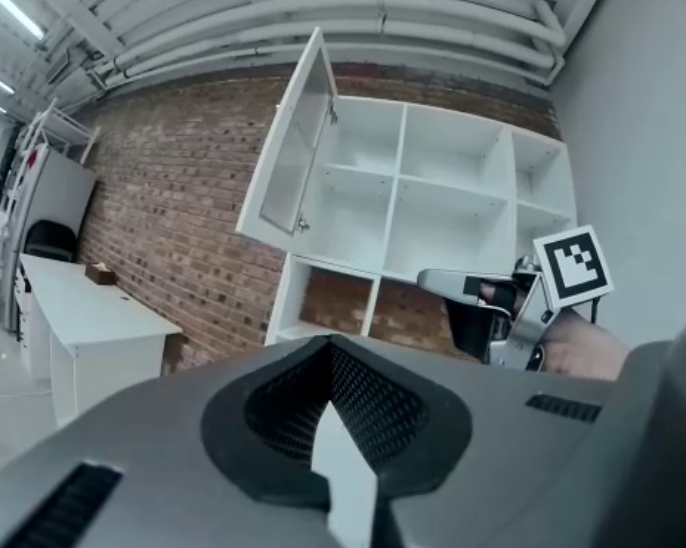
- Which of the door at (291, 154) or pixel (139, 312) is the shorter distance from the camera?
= door at (291, 154)
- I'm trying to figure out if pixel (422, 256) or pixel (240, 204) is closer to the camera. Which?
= pixel (422, 256)
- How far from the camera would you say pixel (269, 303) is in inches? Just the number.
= 39.6
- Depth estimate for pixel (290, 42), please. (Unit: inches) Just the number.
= 36.6
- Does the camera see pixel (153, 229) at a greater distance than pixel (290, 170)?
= Yes.
